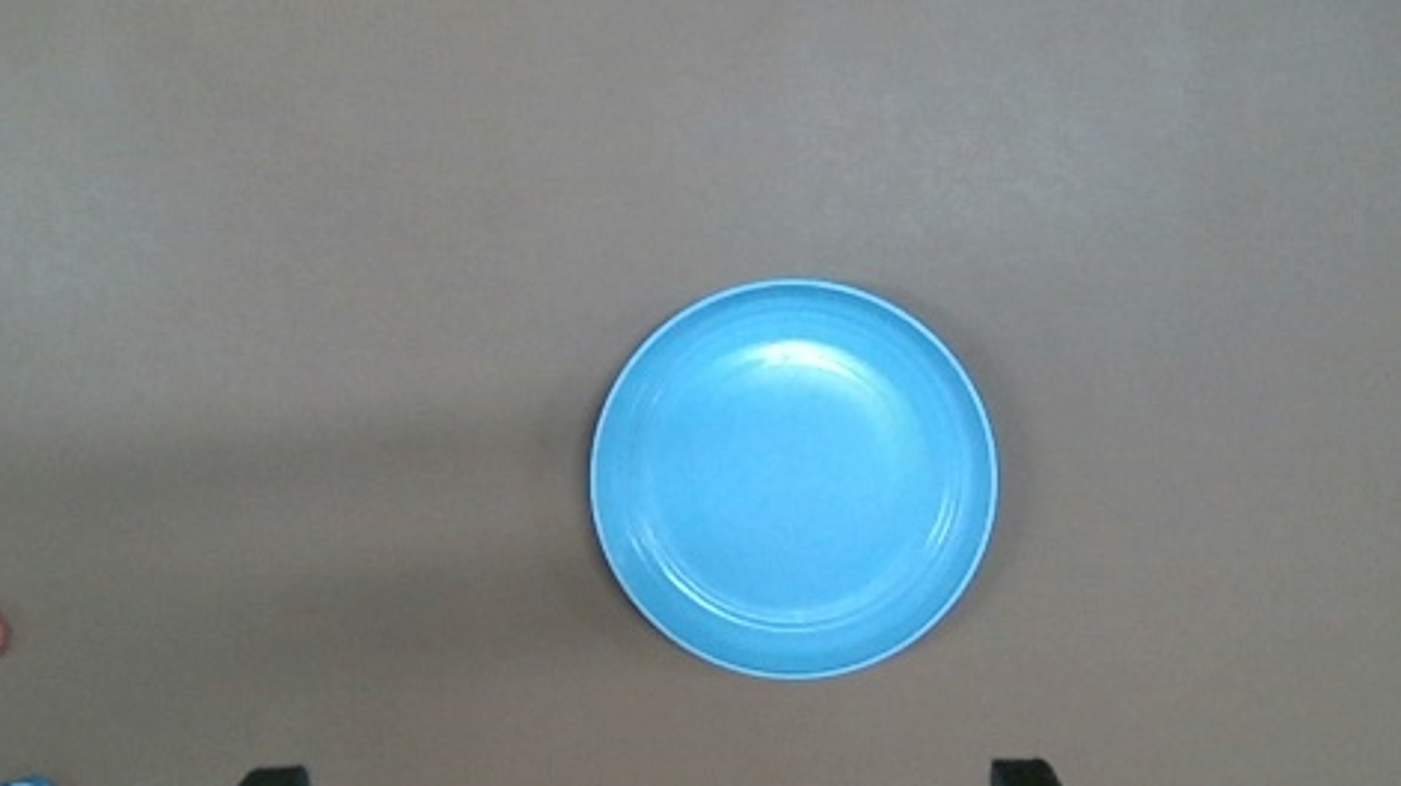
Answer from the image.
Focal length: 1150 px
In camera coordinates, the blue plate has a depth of 57.4cm.
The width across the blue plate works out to 19.7cm.
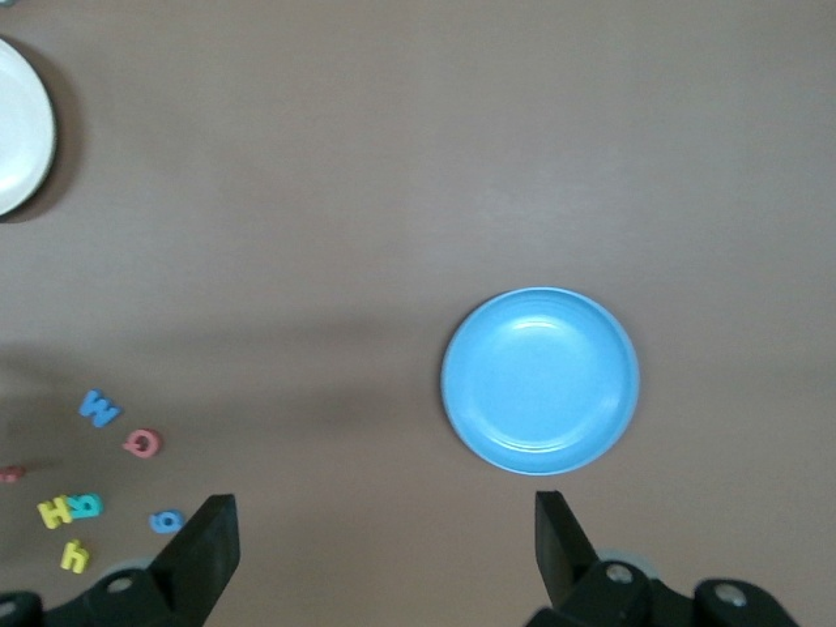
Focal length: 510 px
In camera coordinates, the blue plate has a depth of 53.3cm.
